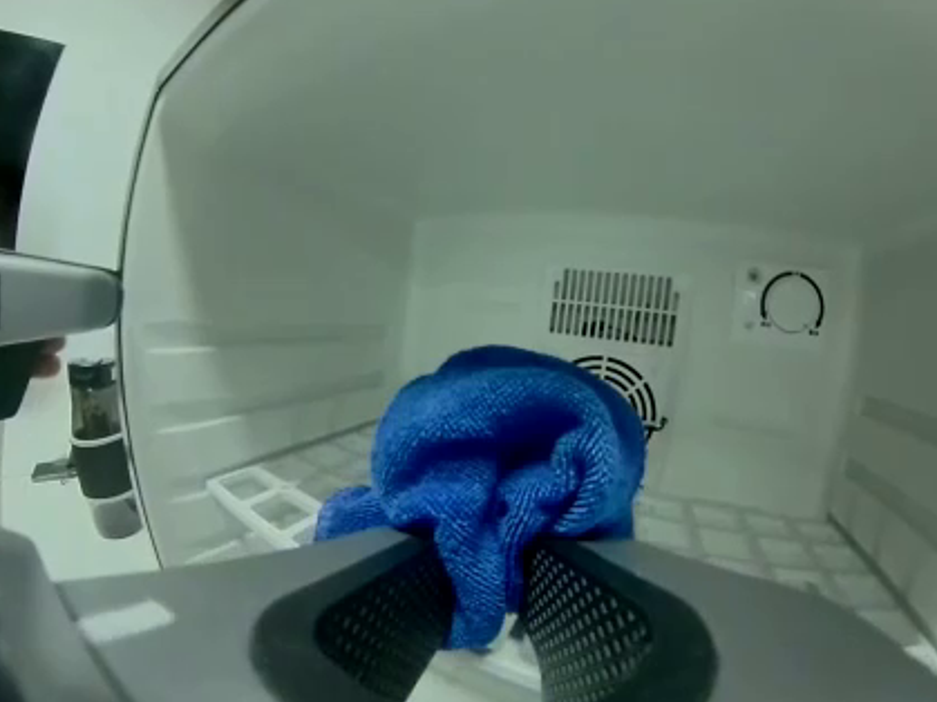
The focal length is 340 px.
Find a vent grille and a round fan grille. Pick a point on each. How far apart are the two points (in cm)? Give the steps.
Vent grille: at (593, 305), depth ≈ 23.0 cm
Round fan grille: at (613, 372), depth ≈ 22.3 cm
Gap across the image ≈ 4.8 cm
Depth gap = 23.0 - 22.3 = 0.7 cm
Straight-line distance = √(gap across the image² + depth gap²) = √(4.8² + 0.7²) = 4.9 cm
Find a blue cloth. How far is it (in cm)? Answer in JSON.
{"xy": [510, 448], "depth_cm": 8.9}
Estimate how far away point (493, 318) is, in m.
0.260
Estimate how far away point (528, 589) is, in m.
0.088
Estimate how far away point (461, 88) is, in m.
0.106
